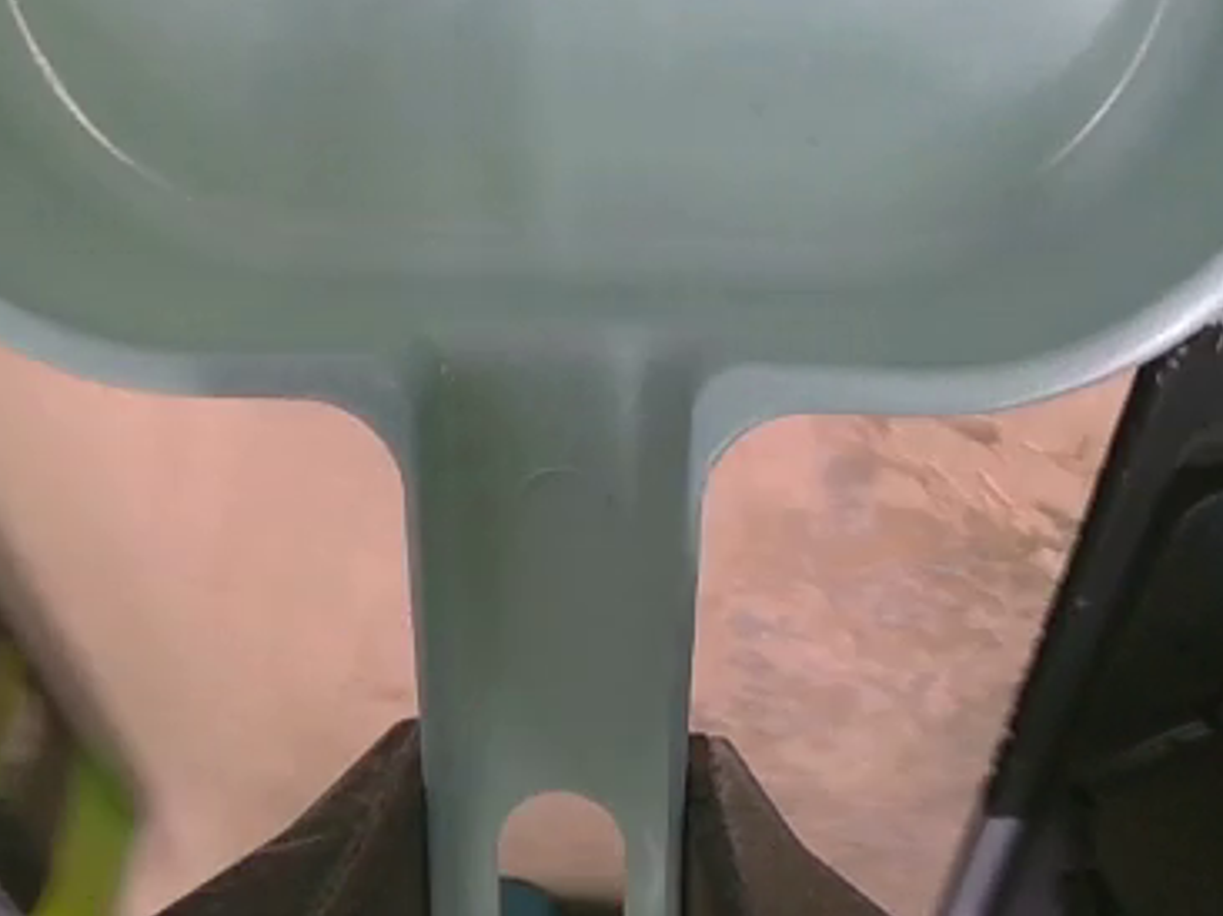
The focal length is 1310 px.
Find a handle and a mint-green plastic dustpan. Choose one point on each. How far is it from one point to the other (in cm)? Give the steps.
Handle: pixel (553, 463), depth ≈ 11.7 cm
Mint-green plastic dustpan: pixel (573, 101), depth ≈ 13.3 cm
Offset in the image plane ≈ 3.8 cm
Depth offset = 13.3 - 11.7 = 1.6 cm
Straight-line distance = sqrt(offset in the image plane^2 + depth offset^2) = sqrt(3.8^2 + 1.6^2) = 4.1 cm
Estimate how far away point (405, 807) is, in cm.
11.3
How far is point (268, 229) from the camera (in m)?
0.14
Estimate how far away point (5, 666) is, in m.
0.27
